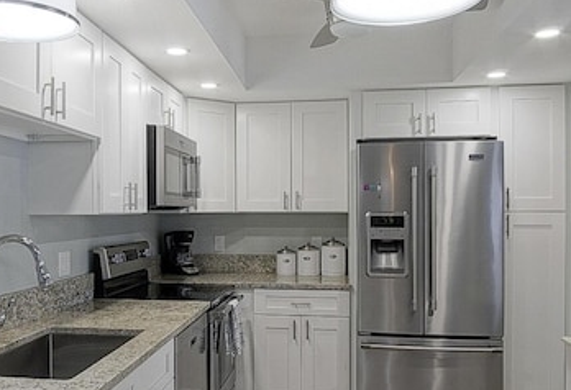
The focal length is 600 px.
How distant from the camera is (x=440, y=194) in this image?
378 centimetres

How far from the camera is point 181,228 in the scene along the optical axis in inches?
187

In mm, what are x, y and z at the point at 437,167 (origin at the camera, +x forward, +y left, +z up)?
(3788, -907, 160)

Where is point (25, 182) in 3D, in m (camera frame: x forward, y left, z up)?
(2.55, 1.15, 0.06)

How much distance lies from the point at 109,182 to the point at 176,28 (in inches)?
30.0

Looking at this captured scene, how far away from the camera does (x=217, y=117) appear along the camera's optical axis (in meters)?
4.39

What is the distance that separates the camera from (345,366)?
396cm

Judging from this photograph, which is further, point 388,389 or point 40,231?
point 388,389

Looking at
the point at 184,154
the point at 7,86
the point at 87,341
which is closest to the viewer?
the point at 7,86

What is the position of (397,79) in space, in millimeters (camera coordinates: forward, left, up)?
(3951, -699, 729)

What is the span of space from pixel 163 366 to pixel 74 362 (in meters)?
0.39

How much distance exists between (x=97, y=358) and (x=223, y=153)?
7.31ft

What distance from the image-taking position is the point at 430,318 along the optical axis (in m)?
3.78

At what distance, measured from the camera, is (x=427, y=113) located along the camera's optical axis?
4093 millimetres

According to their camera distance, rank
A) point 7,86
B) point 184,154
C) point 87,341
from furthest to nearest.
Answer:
point 184,154
point 87,341
point 7,86

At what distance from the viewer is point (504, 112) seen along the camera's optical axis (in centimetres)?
404

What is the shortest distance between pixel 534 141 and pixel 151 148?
7.92ft

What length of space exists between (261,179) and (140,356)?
8.14ft

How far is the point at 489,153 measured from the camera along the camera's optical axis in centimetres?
379

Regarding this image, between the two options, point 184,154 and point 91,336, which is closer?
point 91,336

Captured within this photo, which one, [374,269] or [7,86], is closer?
[7,86]

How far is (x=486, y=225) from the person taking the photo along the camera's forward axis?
3.77m

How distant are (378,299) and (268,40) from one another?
1.86m
